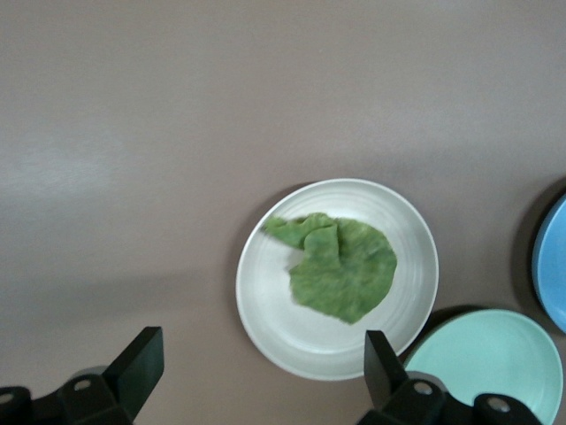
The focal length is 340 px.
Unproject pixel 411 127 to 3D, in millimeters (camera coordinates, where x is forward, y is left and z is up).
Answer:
(341, -126, 88)

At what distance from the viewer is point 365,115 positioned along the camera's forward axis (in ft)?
1.091

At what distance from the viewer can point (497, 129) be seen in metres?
0.354

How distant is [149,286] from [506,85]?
0.410 m

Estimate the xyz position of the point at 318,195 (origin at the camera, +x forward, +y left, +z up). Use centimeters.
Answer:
(31.9, -3.1, 2.0)

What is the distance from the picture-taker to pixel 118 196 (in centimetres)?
31.0

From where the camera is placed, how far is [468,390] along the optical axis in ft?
1.260

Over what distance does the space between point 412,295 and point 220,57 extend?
29.5cm

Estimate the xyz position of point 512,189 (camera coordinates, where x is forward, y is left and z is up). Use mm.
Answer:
(366, -244, 29)

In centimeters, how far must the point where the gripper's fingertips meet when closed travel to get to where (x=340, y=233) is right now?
18.4

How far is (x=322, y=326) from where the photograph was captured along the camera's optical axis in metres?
0.346

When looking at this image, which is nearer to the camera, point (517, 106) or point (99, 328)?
point (99, 328)

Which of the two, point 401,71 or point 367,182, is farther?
point 401,71

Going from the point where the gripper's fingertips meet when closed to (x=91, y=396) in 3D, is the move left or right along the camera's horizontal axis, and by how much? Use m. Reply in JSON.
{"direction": "left", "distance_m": 0.046}

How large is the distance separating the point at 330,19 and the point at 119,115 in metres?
0.211

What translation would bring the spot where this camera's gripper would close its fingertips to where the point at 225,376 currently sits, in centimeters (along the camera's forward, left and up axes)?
(18.3, 5.2, -10.1)

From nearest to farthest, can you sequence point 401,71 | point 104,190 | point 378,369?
point 378,369 < point 104,190 < point 401,71

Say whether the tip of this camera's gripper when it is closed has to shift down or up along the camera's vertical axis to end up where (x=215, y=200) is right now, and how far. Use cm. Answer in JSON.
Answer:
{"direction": "up", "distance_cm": 7.7}

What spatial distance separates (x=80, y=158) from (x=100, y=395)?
0.856 ft

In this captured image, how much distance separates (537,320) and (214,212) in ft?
1.258

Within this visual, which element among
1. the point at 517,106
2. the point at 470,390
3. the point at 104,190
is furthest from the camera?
the point at 470,390

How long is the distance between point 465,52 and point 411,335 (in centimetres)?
28.8

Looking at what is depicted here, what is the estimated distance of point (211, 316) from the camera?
337 millimetres

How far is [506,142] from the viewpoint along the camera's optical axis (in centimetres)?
35.8

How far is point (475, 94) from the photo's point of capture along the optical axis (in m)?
0.346

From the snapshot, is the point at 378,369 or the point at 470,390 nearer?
the point at 378,369

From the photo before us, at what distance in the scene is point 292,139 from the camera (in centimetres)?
32.6
